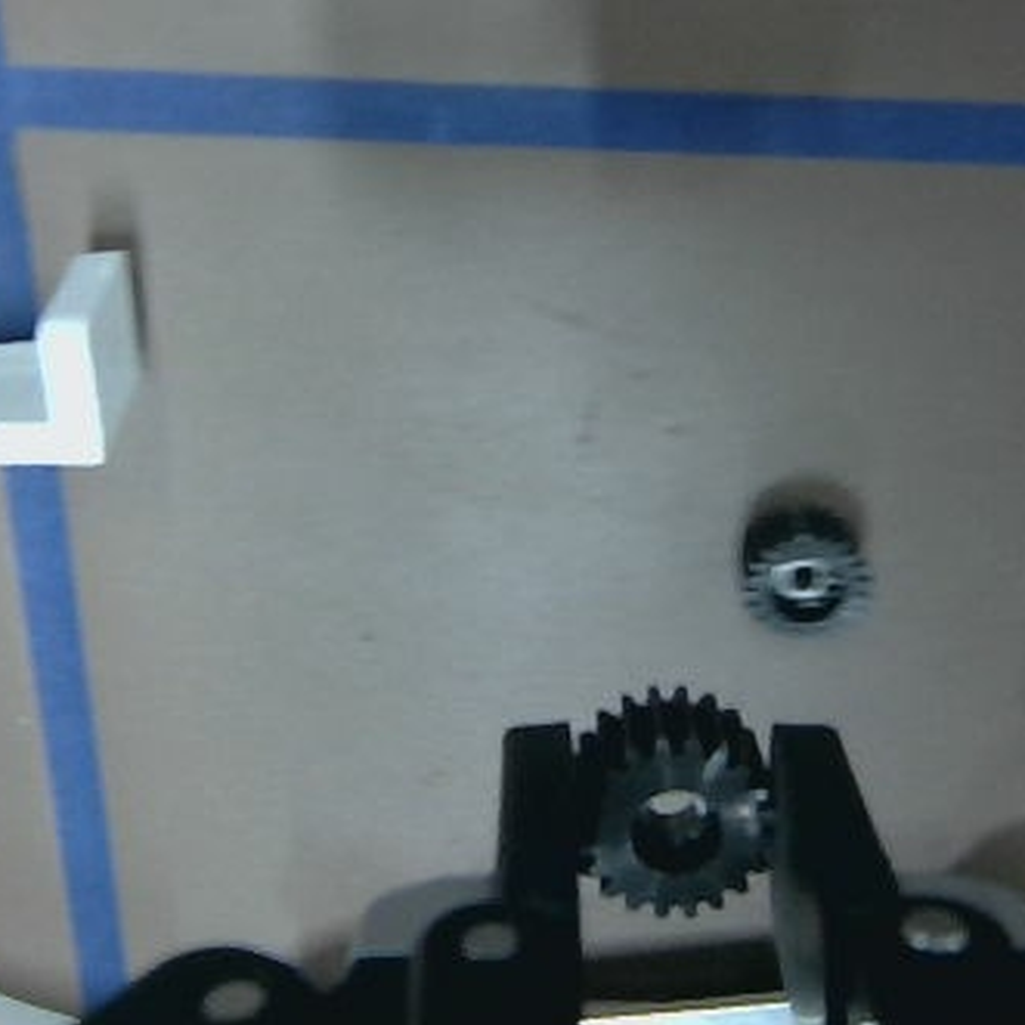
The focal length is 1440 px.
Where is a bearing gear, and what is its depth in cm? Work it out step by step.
Position in the image: (670, 766)
Edge pixels: (583, 802), (766, 802)
Apparent size = 766 − 583 = 183 px
Physical size ≈ 1.8 cm
Distance = focal length × physical size / apparent size = 1440 × 1.8 / 183 = 14.2 cm
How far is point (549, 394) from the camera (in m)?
0.241
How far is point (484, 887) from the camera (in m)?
0.122
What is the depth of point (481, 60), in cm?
22.0
